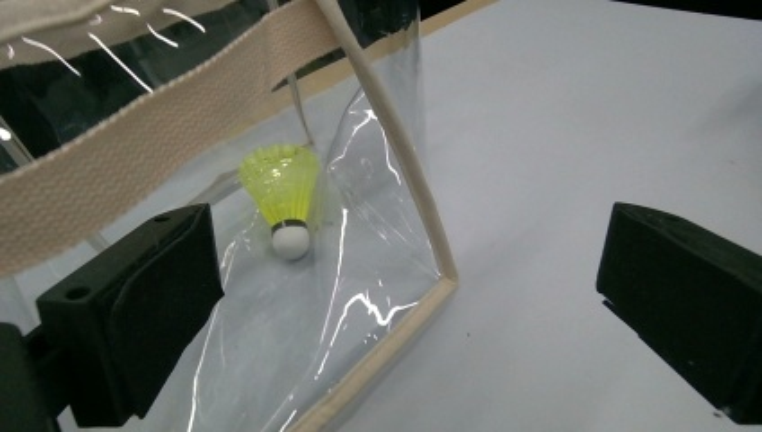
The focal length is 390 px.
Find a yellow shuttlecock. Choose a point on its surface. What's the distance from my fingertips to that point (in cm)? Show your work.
Where the fingertips would meet: pixel (416, 238), depth: about 11.2 cm
Yellow shuttlecock: pixel (279, 170), depth: about 29.2 cm
Forward = object depth - fingertip depth = 29.2 - 11.2 = 18.0 cm
Right of the fingertips: about -8.6 cm
Down from the fingertips: about -4.1 cm
Straight-line distance = sqrt(forward^2 + right^2 + down^2) = sqrt(18.0^2 + (-8.6)^2 + (-4.1)^2) = 20.4 cm
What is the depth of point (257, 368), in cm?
22.3
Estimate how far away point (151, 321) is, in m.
0.067
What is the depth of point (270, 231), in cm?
30.7
